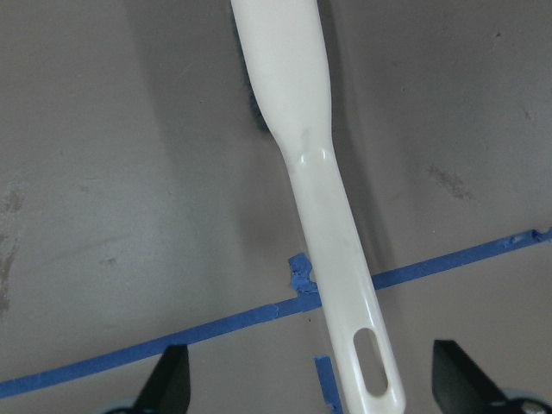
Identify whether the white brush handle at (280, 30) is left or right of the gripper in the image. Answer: I'm going with left.
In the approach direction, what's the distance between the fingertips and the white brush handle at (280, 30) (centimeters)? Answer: Close to 2.9cm.
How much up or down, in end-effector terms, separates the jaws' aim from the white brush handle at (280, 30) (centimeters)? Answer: Estimate: 13.2cm up.
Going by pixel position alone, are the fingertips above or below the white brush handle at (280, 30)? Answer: In the picture, the fingertips are below the white brush handle at (280, 30).
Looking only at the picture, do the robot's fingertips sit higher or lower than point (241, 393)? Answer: The robot's fingertips are higher in the picture.
